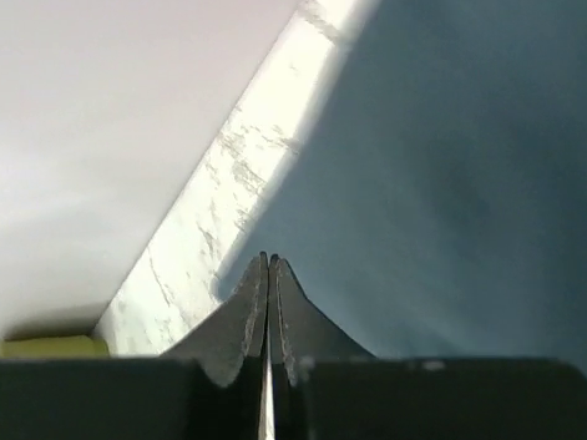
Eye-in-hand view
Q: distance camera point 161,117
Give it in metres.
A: Approximately 0.457 metres
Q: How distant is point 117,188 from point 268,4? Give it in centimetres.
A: Approximately 27.5 centimetres
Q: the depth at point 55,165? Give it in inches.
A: Approximately 18.4 inches
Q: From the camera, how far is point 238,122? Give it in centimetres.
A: Approximately 47.3 centimetres
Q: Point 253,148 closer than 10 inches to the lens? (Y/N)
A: N
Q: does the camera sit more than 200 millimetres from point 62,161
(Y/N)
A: Y
